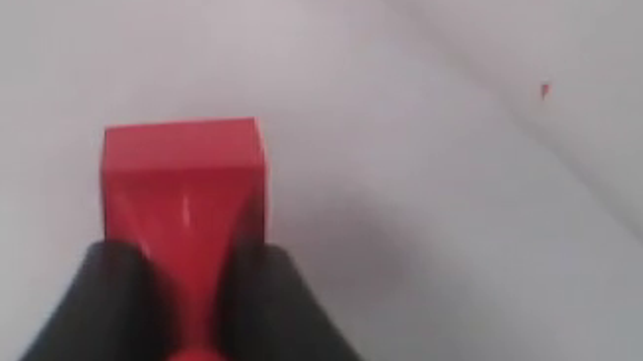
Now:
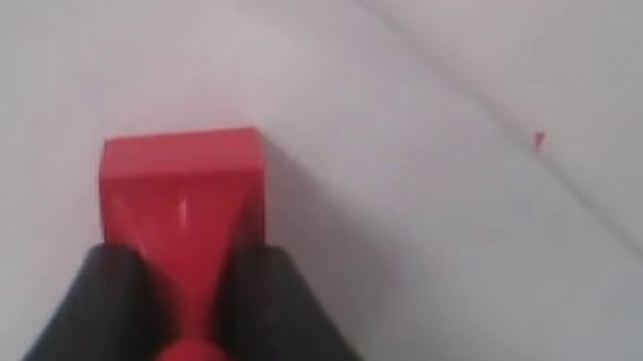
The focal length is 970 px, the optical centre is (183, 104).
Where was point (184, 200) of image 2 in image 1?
moved
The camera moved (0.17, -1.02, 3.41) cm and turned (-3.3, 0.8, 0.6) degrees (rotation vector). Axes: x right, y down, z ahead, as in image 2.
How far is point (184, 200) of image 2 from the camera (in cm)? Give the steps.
Match in image 1: it moved, so can't triangulate
Depth ≈ 11.0 cm
